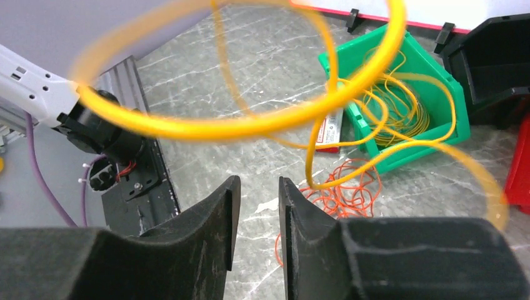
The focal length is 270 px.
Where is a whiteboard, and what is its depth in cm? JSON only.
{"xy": [427, 19], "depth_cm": 41.1}
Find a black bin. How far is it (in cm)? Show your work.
Location: (486, 55)
Endpoints: (485, 21), (485, 124)
Apparent size = 124 - 21 = 103 px
Physical size ≈ 12.9 cm
Depth = focal length × physical size / apparent size = 270 × 12.9 / 103 = 33.8 cm
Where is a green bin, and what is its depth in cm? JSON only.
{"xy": [422, 65], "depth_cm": 34.5}
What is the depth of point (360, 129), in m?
0.322
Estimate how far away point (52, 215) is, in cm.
49.7
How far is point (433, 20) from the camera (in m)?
0.407
